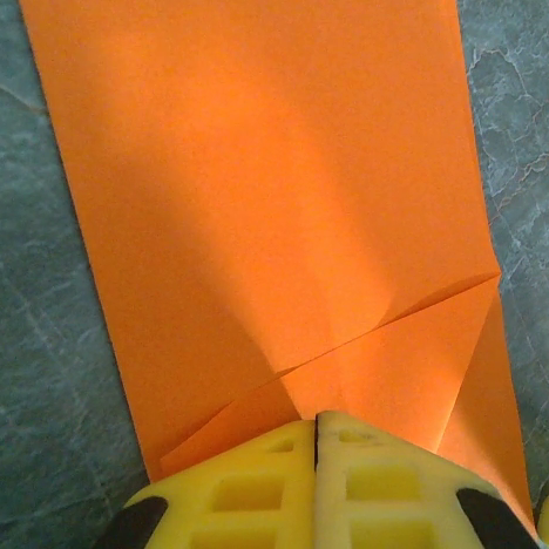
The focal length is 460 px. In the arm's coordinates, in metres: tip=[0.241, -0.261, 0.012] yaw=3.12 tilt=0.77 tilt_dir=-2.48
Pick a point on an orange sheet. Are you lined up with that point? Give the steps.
Orange sheet: pixel (268, 143)
Where the gripper would land, going straight down: (316, 435)
Error right in the image ≈ -0.011 m
Error up in the image ≈ 0.059 m
Image right, in the arm's axes = (cos(yaw), sin(yaw)) = (cos(3.12), sin(3.12)) = (-1.000, 0.022)
Image up, in the arm's axes = (-sin(yaw), cos(yaw)) = (-0.022, -1.000)
Move = error right · image right + error up · image up = -0.011 · (-1.000, 0.022) + 0.059 · (-0.022, -1.000) = (0.010, -0.059) m
Target = tip + move = (0.241, -0.261) + (0.010, -0.059) = (0.251, -0.320) m
Distance to move = √(0.010² + (-0.059)²) = 0.060 m
Lined up (within 0.02 m)? 0.060 ≥ 0.02, so no
